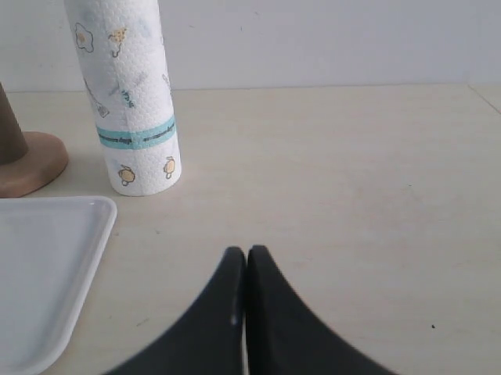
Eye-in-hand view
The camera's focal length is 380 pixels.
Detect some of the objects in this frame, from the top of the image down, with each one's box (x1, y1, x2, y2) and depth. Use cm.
paper towel roll: [65, 0, 182, 196]; 33.9 cm
brown round-base stand: [0, 84, 68, 198]; 46.1 cm
white plastic tray: [0, 197, 117, 375]; 36.5 cm

